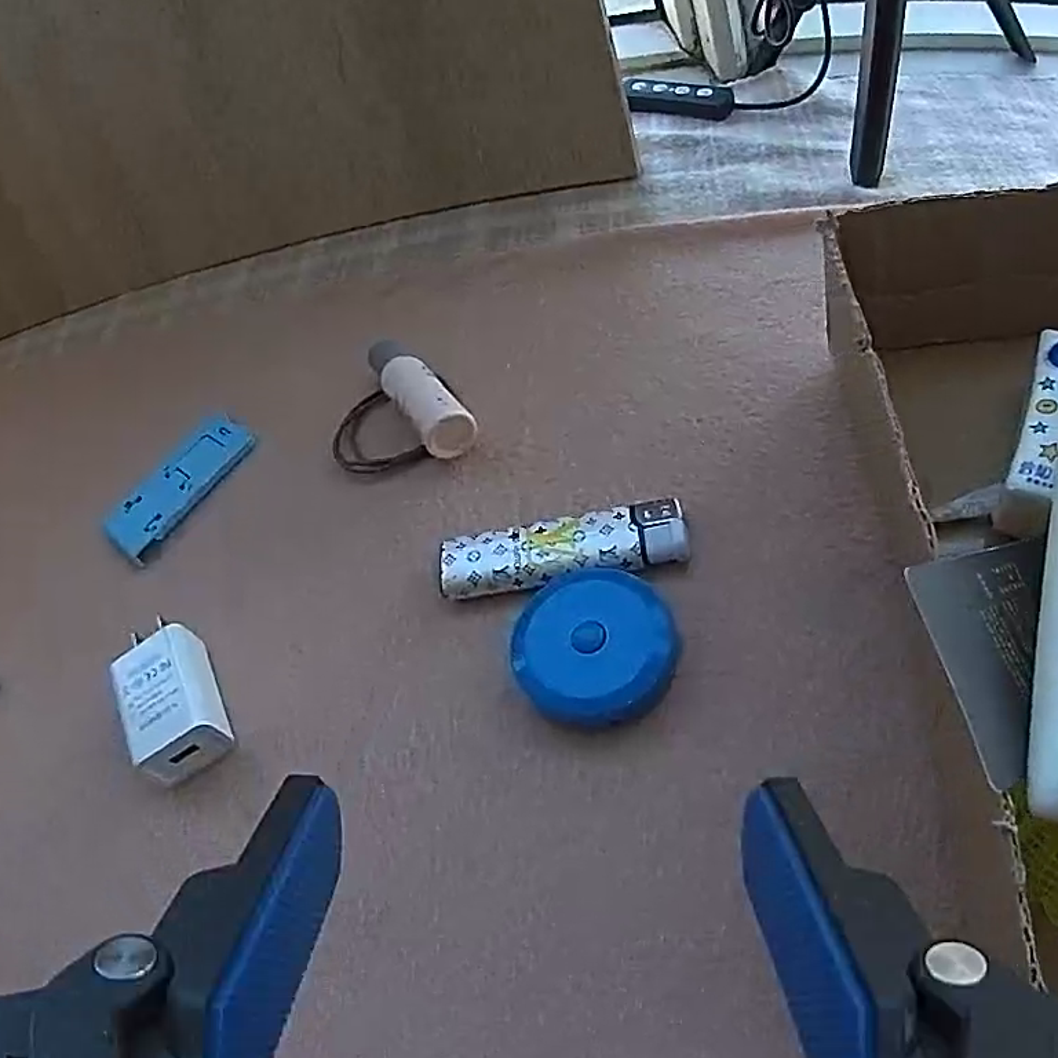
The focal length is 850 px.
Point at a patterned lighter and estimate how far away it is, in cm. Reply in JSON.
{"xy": [565, 547], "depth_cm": 26.9}
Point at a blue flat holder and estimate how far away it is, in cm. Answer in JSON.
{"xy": [179, 489], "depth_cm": 34.5}
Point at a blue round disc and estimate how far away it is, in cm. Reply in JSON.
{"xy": [597, 650], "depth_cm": 24.3}
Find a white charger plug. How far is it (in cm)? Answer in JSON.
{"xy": [170, 706], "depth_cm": 26.4}
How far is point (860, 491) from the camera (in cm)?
26.2
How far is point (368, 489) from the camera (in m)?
0.320
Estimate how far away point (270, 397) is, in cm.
37.0
